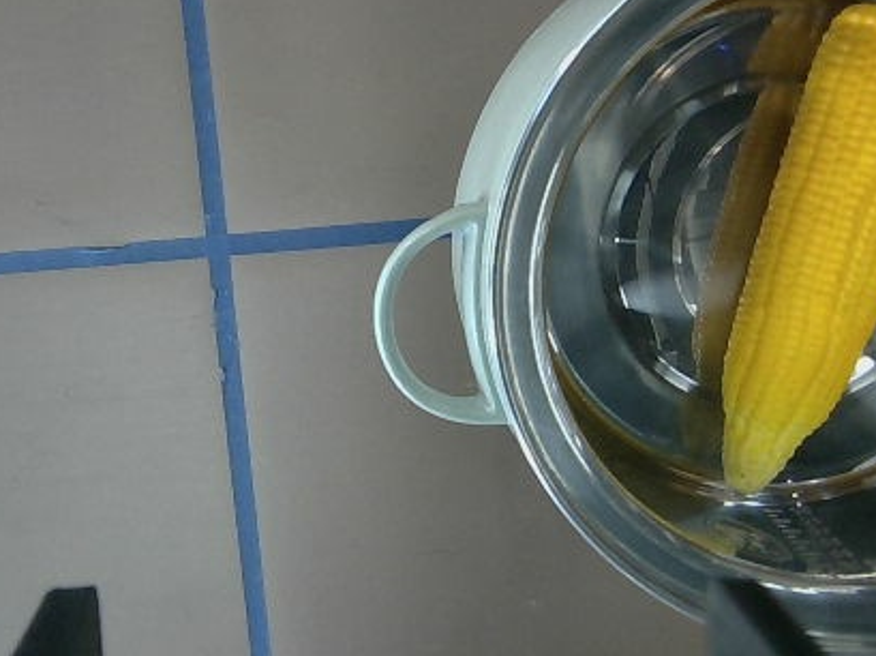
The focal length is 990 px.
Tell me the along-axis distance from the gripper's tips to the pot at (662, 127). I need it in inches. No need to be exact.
9 inches
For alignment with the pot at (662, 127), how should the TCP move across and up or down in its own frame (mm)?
120 millimeters right and 81 millimeters up
